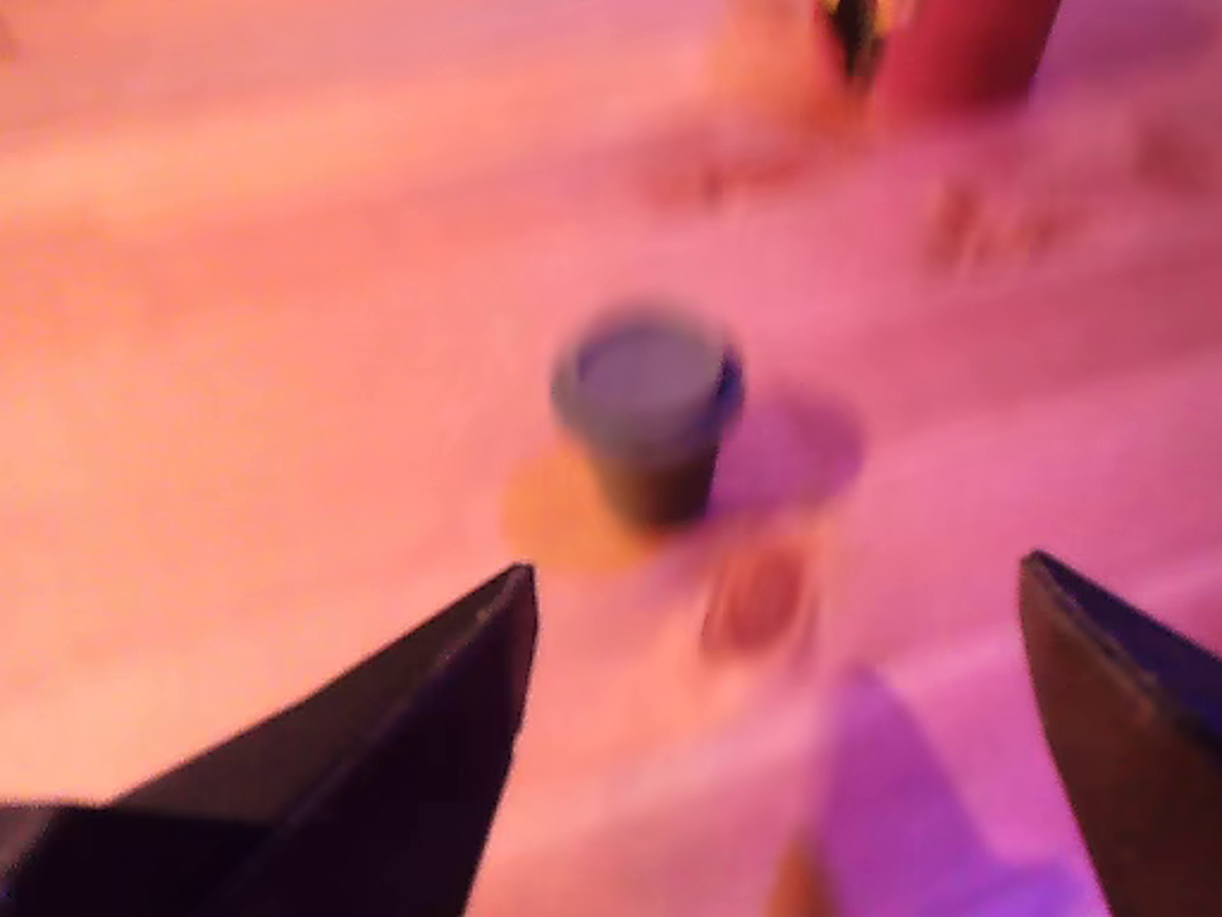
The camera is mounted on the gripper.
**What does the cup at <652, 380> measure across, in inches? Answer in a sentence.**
The width of the cup at <652, 380> is 1.3in.

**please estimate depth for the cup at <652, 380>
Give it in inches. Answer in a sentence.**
Measured from the camera, the cup at <652, 380> is 7.8in away.

